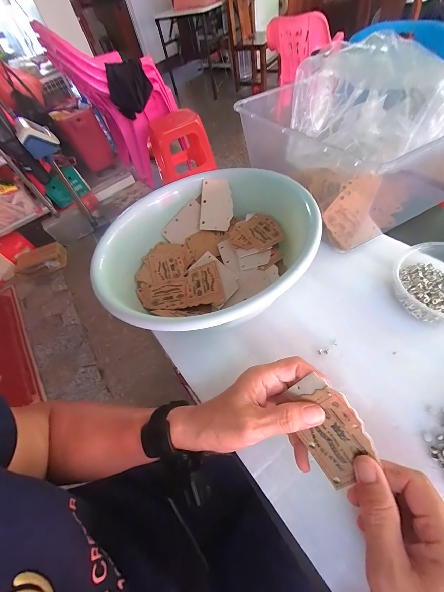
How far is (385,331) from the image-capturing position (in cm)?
29.8

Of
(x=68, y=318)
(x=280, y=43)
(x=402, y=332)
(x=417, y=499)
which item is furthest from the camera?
(x=280, y=43)

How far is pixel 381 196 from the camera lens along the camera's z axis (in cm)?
39.3

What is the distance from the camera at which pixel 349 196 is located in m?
0.36

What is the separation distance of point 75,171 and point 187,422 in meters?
2.17

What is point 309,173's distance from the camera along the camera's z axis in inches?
16.96

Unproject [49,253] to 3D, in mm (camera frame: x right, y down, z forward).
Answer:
(-1196, -298, 1676)

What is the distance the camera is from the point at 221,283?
345 mm

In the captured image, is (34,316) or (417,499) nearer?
(417,499)

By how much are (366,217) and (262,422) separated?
0.33 m

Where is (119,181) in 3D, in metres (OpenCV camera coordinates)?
(-0.804, -0.903, 1.903)

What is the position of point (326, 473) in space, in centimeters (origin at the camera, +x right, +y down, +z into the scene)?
(9.0, 15.2, 20.7)

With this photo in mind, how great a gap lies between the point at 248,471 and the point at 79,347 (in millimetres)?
1336

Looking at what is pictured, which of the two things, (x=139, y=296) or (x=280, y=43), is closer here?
(x=139, y=296)

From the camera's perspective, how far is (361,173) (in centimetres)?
39.4

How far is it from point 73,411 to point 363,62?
70.3 centimetres

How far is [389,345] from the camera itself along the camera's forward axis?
0.29m

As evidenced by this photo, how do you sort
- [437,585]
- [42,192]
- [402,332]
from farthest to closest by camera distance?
1. [42,192]
2. [402,332]
3. [437,585]

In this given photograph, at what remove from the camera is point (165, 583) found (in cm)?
26.2

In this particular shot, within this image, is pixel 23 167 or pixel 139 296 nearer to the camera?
pixel 139 296

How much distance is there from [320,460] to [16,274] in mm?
2166

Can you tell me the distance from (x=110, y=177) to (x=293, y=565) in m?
2.27

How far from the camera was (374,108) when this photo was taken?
0.42 m
